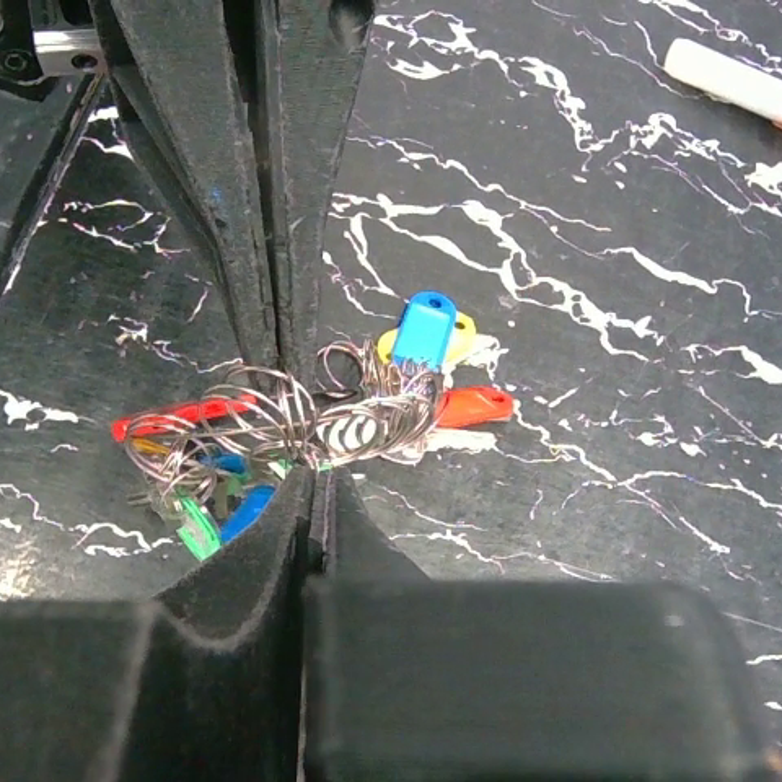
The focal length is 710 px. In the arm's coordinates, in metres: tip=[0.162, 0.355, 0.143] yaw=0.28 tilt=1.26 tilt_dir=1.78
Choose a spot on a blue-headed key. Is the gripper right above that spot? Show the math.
Blue-headed key: pixel (430, 310)
Going straight down, the gripper lands at: (249, 569)
Offset right in the image: about 0.070 m
Offset up in the image: about 0.108 m
Image right, in the arm's axes = (cos(yaw), sin(yaw)) = (cos(0.28), sin(0.28)) = (0.961, 0.276)
Image up, in the arm's axes = (-sin(yaw), cos(yaw)) = (-0.276, 0.961)
Move = offset right * image right + offset up * image up = 0.070 * (0.961, 0.276) + 0.108 * (-0.276, 0.961) = (0.037, 0.123) m
Goal = tip + move = (0.162, 0.355) + (0.037, 0.123) = (0.199, 0.478) m
Distance to move = sqrt(0.037^2 + 0.123^2) = 0.128 m
Lined up (within 0.02 m)? 0.128 >= 0.02, so no
